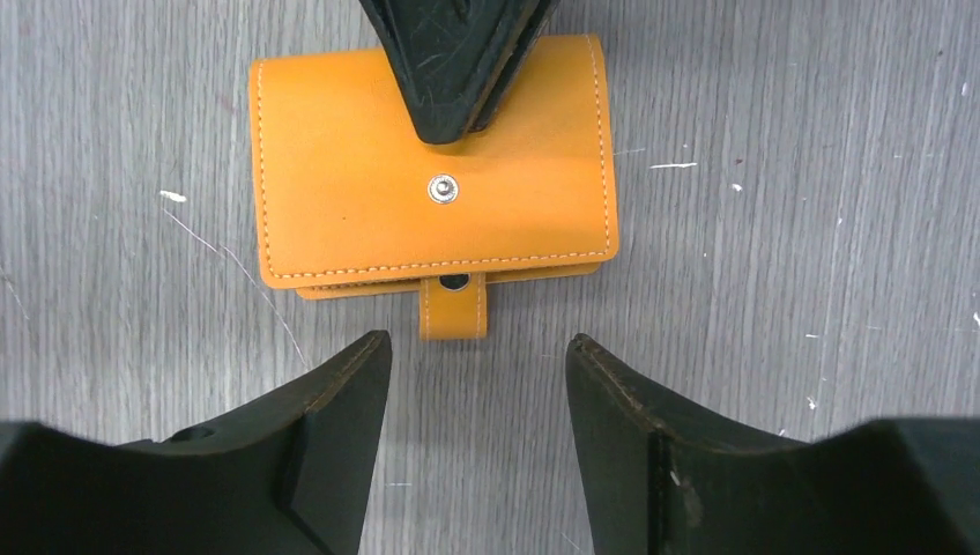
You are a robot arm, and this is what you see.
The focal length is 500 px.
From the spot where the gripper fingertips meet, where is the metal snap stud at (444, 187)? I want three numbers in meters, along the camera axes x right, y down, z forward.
-0.008, -0.046, -0.004
